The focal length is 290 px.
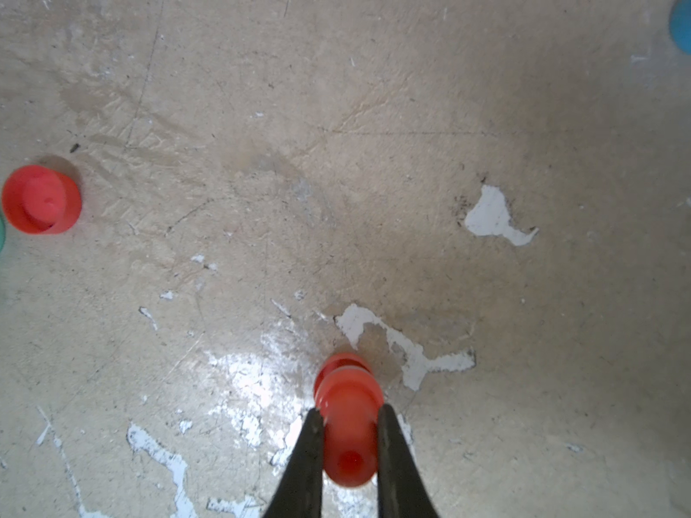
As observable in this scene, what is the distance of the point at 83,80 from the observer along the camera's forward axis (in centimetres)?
12.4

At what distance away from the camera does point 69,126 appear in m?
0.125

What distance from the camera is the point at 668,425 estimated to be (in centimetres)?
12.9

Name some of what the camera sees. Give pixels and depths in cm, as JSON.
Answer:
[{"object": "red stamp", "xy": [347, 385], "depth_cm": 10.2}]

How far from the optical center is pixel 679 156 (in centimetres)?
12.6

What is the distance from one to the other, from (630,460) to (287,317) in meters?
0.163

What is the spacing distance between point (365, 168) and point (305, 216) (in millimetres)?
32

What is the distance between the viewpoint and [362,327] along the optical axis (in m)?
0.127

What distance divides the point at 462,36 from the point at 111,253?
0.174 meters

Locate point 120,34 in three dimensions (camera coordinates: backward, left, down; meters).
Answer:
(-0.124, 0.096, -0.089)

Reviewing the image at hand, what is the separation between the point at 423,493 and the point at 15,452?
178 mm

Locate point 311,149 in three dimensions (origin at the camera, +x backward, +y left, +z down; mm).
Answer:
(-125, 14, -44)

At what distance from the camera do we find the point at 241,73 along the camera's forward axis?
0.408 feet

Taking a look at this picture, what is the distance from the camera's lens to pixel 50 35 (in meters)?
0.124

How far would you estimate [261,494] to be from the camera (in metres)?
0.129
